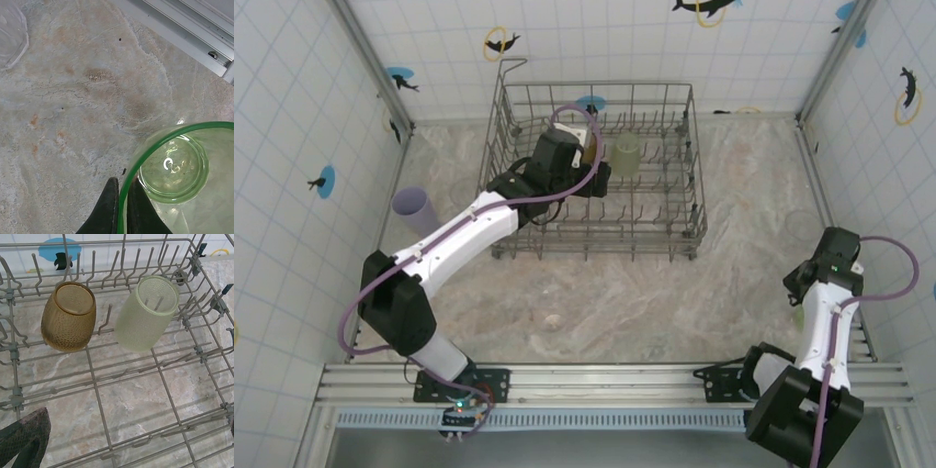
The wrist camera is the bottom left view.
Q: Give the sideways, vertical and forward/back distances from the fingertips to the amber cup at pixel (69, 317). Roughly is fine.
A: 3 inches to the left; 0 inches up; 6 inches forward.
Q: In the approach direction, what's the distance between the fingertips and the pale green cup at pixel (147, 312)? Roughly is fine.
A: 6 inches.
